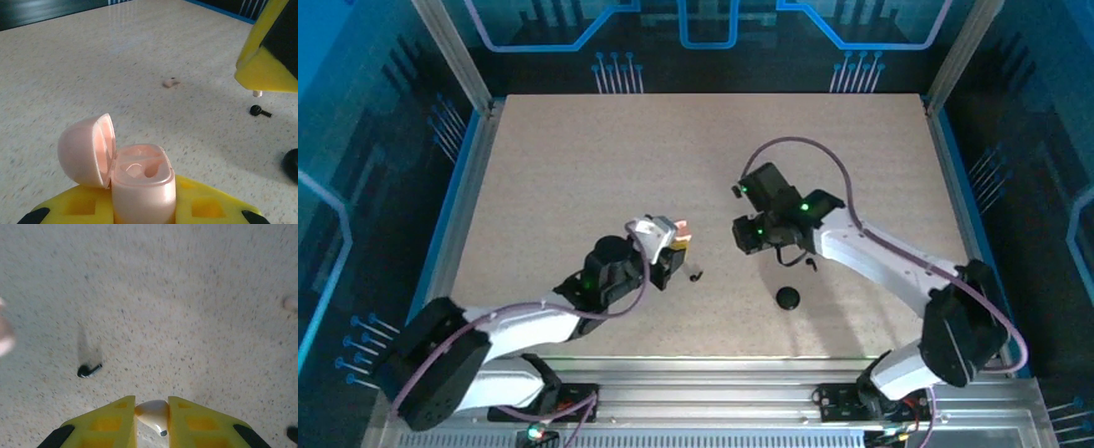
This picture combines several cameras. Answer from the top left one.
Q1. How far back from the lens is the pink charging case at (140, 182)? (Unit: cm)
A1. 5.9

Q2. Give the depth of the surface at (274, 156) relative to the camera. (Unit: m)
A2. 0.271

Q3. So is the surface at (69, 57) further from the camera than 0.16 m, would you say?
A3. yes

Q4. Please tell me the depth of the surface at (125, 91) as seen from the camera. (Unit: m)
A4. 0.337

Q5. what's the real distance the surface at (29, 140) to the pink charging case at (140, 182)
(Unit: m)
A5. 0.246

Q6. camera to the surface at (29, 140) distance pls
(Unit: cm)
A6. 25.6

